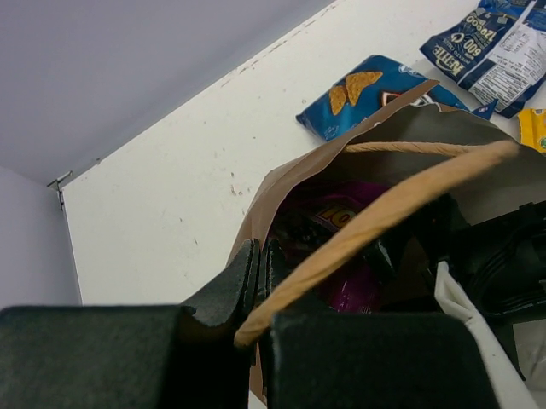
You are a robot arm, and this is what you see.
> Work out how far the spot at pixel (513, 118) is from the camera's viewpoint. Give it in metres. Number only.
0.413
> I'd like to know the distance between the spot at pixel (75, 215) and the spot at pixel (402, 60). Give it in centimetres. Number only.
61.8
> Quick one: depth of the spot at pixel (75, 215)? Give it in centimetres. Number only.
60.4
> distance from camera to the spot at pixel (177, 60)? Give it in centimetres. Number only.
59.0
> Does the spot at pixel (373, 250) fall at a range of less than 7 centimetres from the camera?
no
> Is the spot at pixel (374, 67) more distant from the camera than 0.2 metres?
yes
